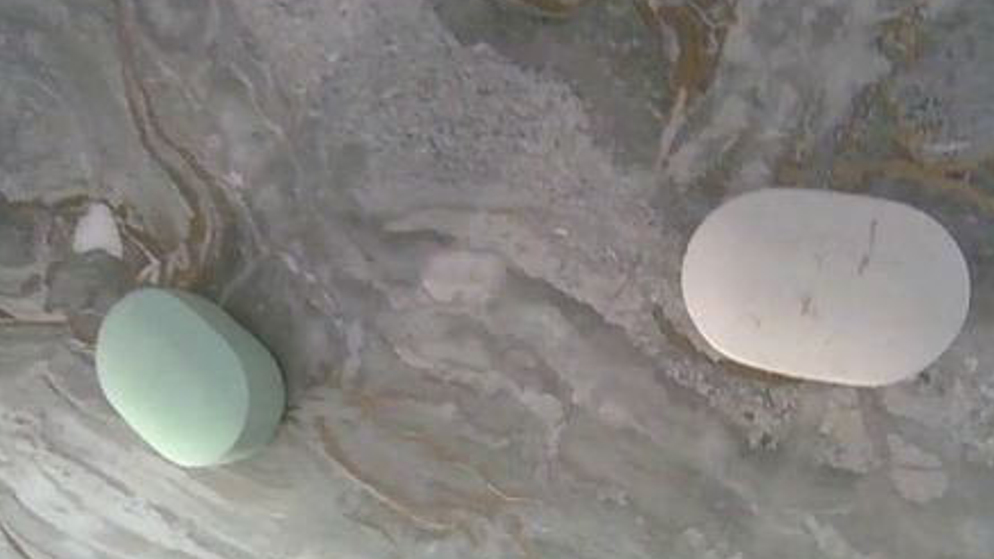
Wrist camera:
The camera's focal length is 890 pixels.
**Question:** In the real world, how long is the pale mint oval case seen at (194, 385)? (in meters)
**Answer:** Approximately 0.061 meters.

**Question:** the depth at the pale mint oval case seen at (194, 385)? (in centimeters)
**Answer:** Roughly 25.0 centimeters from the viewpoint.

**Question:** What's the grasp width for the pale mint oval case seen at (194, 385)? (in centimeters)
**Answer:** About 4.3 centimeters.

